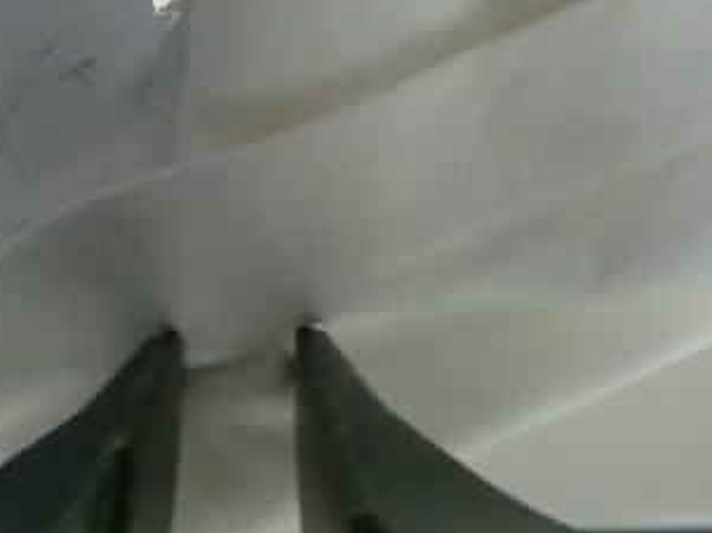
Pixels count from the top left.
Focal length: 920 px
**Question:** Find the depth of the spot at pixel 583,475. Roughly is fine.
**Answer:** The camera sees the spot at pixel 583,475 at a depth of 187mm.

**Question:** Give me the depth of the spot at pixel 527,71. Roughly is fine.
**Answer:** The spot at pixel 527,71 has a depth from the camera of 135mm.

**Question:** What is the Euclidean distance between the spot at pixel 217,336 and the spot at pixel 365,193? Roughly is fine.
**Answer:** The real-world distance between the spot at pixel 217,336 and the spot at pixel 365,193 is approximately 32mm.

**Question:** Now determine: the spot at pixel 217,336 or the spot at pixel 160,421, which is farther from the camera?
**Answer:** Of the spot at pixel 217,336 and the spot at pixel 160,421, the more remote from the camera is the spot at pixel 217,336.

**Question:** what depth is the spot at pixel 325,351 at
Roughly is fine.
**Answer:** The camera sees the spot at pixel 325,351 at a depth of 133mm.

